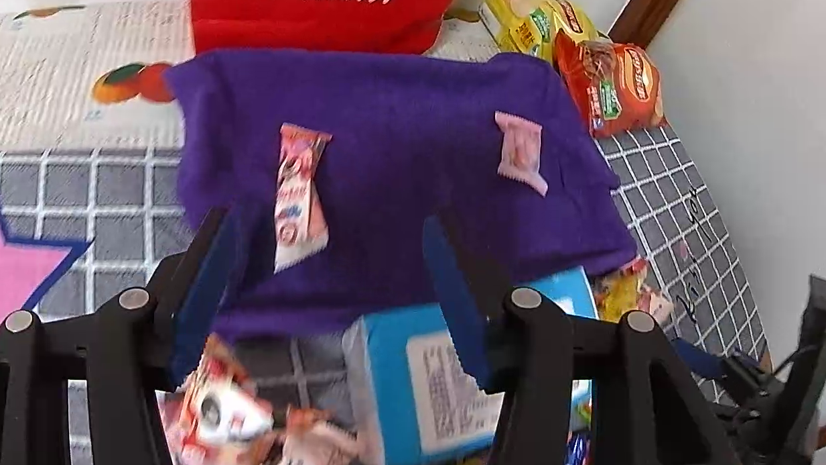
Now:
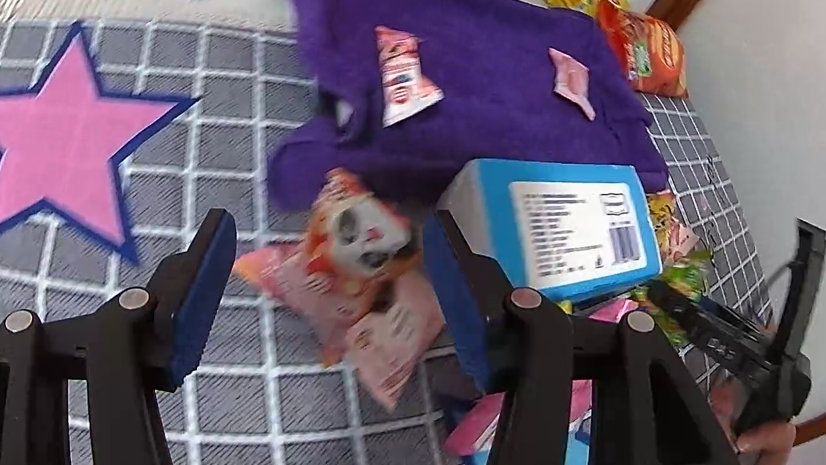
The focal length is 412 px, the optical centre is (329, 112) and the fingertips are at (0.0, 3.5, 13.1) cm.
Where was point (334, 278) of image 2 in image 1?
[208, 452]
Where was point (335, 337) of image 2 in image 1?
out of view
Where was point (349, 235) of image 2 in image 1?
[214, 419]
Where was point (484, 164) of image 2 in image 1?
[376, 325]
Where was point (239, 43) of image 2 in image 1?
[128, 172]
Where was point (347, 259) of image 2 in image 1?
[215, 441]
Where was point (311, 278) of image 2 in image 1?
[190, 449]
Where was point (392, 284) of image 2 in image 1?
[279, 441]
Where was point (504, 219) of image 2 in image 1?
[398, 385]
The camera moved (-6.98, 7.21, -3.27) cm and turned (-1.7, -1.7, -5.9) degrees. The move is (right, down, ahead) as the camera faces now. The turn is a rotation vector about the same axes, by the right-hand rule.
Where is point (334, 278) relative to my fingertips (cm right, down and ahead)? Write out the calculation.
Match in image 1: (208, 452)
Lens distortion: too large to triangulate
Depth by eye ≈ 17.6 cm
Right of the camera ≈ 0.2 cm
Down from the camera ≈ 7.5 cm
Offset = (right, down, depth) − fingertips = (0.2, 7.5, 17.6) − (0.0, 3.5, 13.1) = (0.2, 4.0, 4.5) cm
Would the fingertips close on that exact spot? no
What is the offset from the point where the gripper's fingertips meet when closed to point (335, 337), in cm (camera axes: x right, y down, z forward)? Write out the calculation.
Match in image 1: out of view, so can't triangulate
Depth by eye ≈ 18.0 cm
Right of the camera ≈ 0.3 cm
Down from the camera ≈ 11.0 cm
Offset = (right, down, depth) − fingertips = (0.3, 11.0, 18.0) − (0.0, 3.5, 13.1) = (0.3, 7.5, 4.9) cm
Would the fingertips close on that exact spot? no
